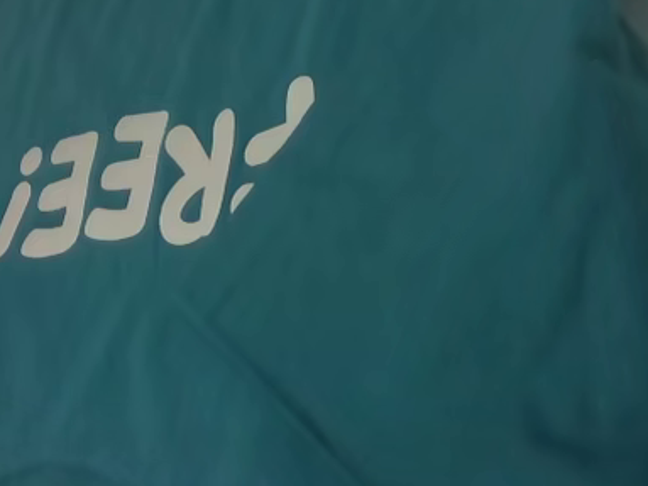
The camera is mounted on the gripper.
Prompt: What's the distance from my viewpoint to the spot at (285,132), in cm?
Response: The estimated depth of the spot at (285,132) from the camera is 34.4 cm.

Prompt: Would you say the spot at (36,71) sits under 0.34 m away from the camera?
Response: No.

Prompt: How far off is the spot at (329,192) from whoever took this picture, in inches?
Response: From the lens, the spot at (329,192) is about 12.6 in away.

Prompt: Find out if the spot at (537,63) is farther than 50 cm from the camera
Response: No.

